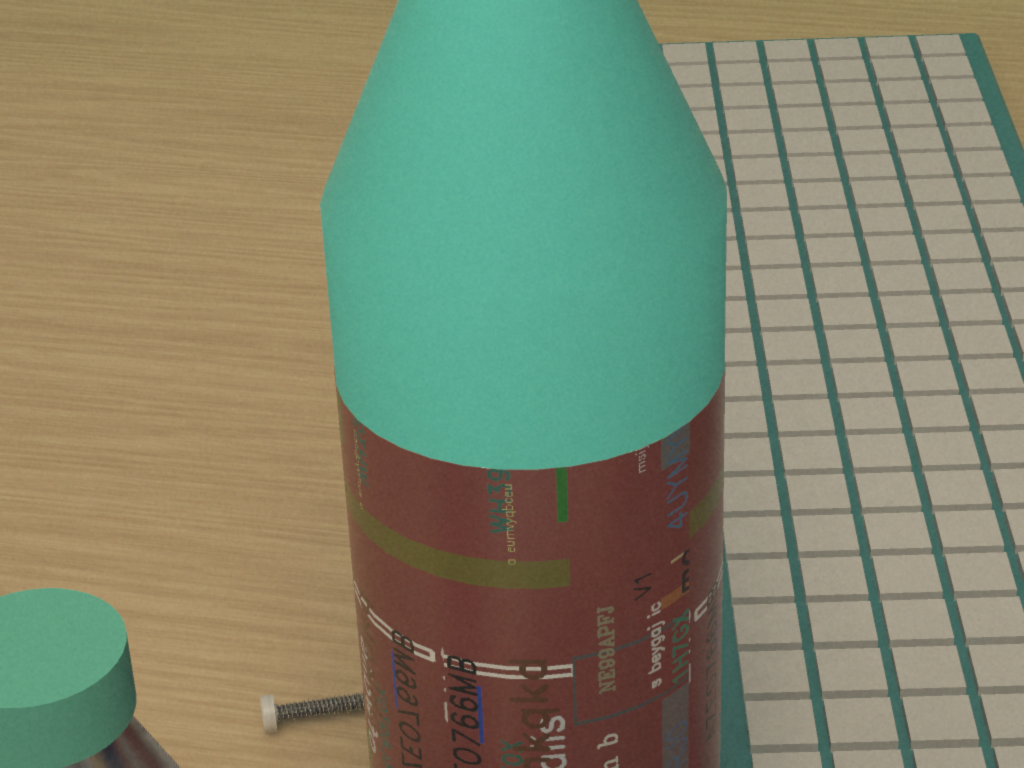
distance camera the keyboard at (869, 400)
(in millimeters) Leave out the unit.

694

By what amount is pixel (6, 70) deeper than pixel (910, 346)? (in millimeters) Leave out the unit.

235

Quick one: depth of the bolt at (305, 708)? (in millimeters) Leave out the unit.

609

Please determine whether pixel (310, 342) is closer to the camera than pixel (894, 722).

no

